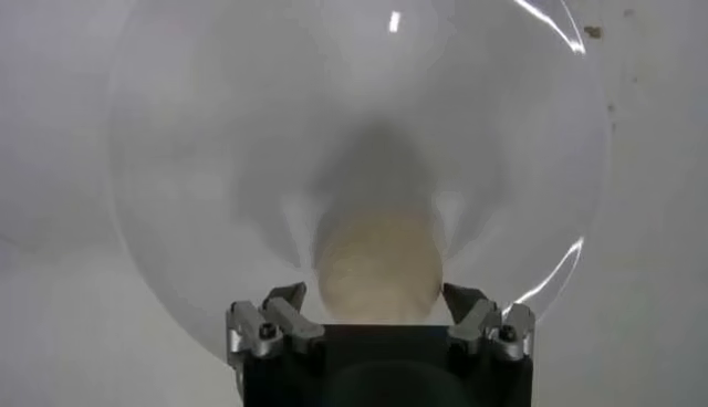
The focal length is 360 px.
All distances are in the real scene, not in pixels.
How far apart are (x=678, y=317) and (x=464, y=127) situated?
0.214 metres

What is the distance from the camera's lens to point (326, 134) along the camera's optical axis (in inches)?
9.42

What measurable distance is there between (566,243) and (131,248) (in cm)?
29.3

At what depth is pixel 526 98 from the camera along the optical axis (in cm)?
24.3

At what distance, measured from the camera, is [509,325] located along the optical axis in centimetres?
15.3

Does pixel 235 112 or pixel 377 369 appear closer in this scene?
pixel 377 369

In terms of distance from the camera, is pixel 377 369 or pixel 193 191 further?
pixel 193 191

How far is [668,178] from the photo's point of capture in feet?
0.845

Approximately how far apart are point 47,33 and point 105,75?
0.042 meters

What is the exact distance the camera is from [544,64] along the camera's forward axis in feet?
0.789

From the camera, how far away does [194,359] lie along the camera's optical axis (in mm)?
240

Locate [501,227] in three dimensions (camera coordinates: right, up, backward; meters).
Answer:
(0.100, -0.015, -0.252)

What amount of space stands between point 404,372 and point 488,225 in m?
0.148

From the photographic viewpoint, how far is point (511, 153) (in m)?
0.248

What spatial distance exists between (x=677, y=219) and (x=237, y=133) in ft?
1.034

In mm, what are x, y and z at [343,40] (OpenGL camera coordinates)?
(-10, 107, -234)

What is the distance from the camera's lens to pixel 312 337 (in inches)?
5.60

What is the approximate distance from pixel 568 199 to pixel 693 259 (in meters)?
0.109

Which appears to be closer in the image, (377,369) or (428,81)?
(377,369)

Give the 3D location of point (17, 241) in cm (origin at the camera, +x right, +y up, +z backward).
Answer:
(-21.8, -2.3, -23.0)

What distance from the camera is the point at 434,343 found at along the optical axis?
15.2 cm
